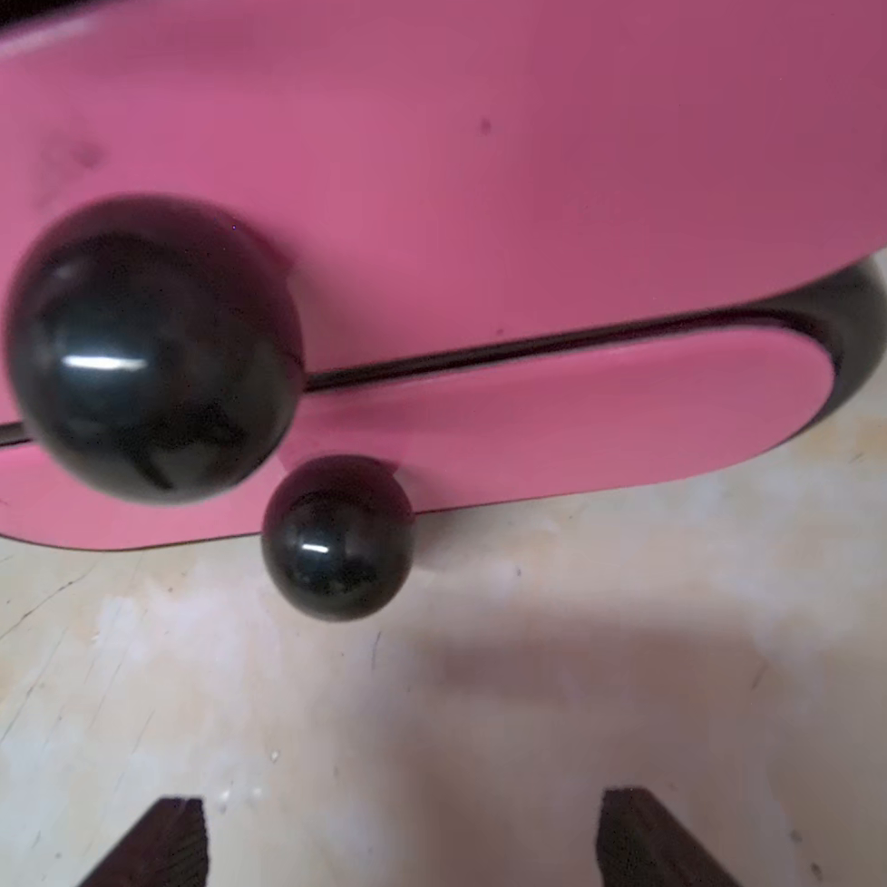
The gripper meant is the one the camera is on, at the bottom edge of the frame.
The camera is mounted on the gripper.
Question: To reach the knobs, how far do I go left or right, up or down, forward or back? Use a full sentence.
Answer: Move the gripper 2.5 centimetres to the left, 7.2 centimetres up and 0.1 centimetres back.

